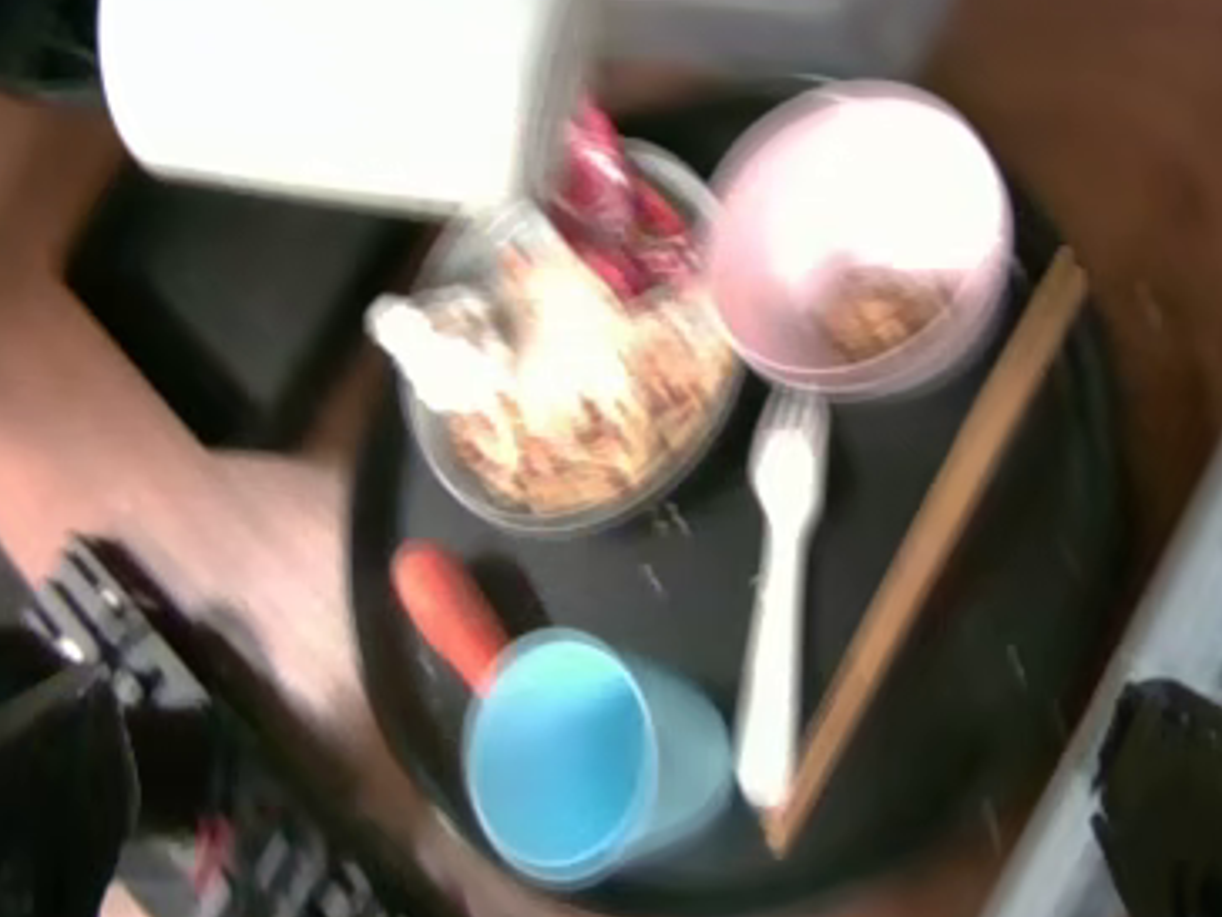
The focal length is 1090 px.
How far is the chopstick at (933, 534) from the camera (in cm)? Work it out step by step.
Real size ≈ 24.5 cm
Opposite edges: (772, 844), (1076, 260)
Size in the image = √((1076 - 772)² + (844 - 260)²) = 658 px
Distance from the camera = focal length × real size / size in the image = 1090 × 24.5 / 658 = 40.6 cm
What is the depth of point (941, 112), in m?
0.409
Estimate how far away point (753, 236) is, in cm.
45.4
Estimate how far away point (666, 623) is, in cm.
45.7
